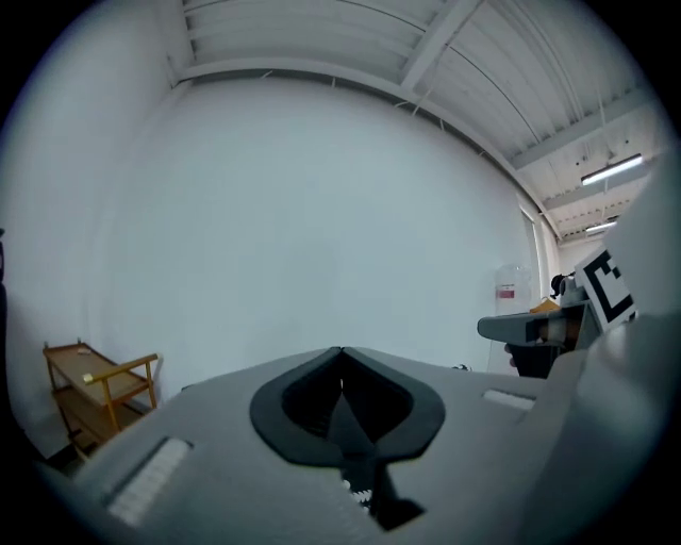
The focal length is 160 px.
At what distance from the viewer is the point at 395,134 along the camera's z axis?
83.6cm

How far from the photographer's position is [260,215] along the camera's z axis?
1.689 feet

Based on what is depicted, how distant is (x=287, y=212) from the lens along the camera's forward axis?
54.9 cm

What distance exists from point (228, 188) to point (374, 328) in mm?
761

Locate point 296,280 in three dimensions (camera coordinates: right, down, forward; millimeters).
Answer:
(-146, 32, 526)

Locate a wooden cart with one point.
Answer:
(98,384)

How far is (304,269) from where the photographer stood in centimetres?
54.1

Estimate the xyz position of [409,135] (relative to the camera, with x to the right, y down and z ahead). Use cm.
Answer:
(48.9, -96.0, 88.8)

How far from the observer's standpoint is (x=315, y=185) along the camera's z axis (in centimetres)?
60.0

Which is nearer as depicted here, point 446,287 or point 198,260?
point 198,260

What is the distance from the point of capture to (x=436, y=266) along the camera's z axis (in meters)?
0.75

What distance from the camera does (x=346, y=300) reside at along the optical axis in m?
0.57

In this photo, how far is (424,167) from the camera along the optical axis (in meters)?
0.86

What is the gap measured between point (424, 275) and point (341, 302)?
433mm

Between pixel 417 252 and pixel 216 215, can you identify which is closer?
pixel 216 215

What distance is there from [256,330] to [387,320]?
18.93 inches

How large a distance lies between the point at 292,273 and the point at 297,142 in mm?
598
